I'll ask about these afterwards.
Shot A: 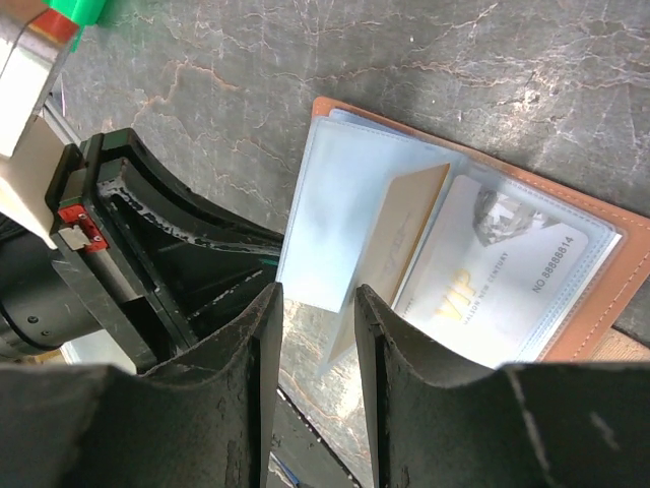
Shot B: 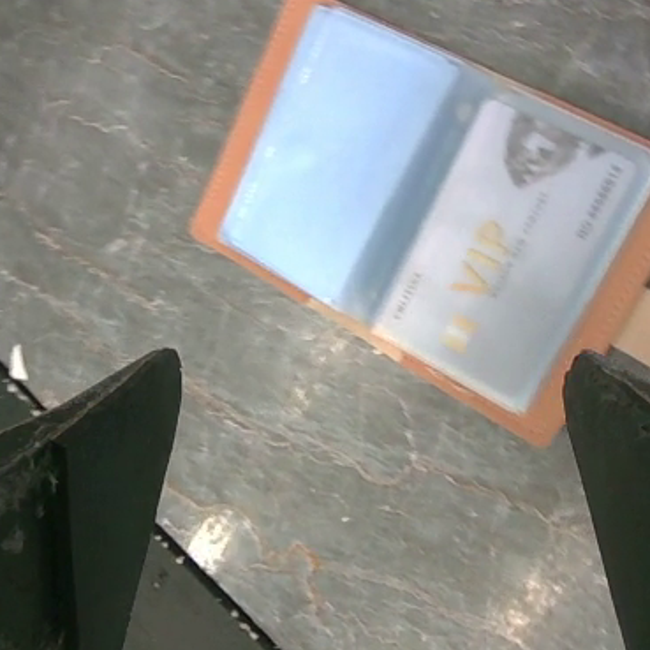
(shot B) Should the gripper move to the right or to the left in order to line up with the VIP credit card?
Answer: right
